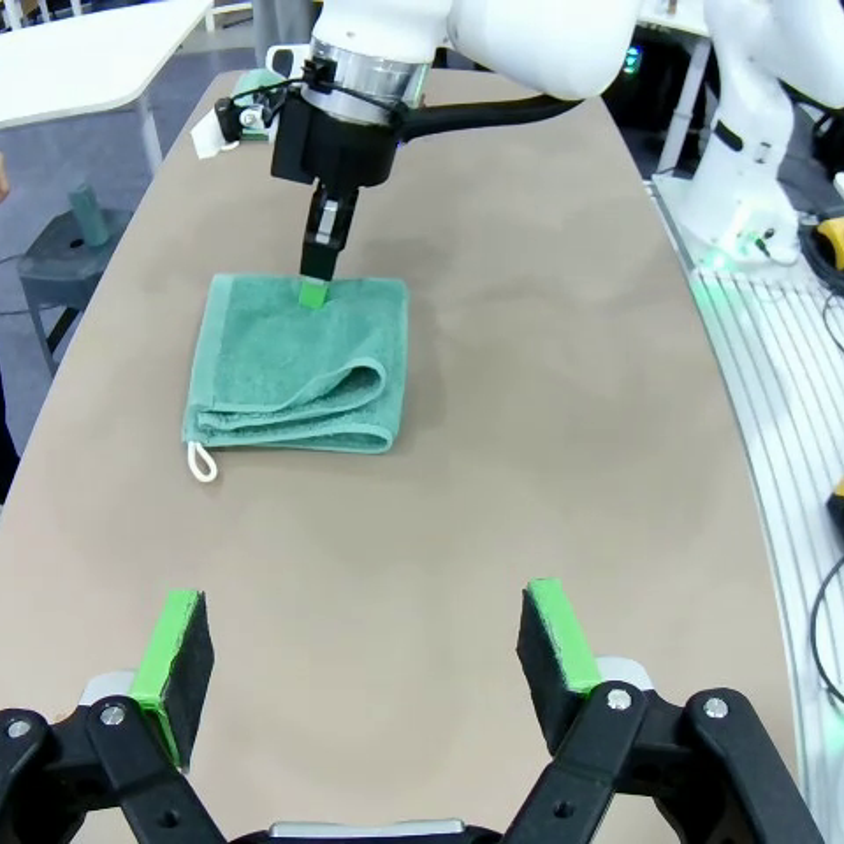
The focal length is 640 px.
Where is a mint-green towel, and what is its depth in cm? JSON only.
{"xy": [289, 377], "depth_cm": 51.3}
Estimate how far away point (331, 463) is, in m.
0.472
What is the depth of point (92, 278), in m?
1.304
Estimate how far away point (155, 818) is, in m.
0.073
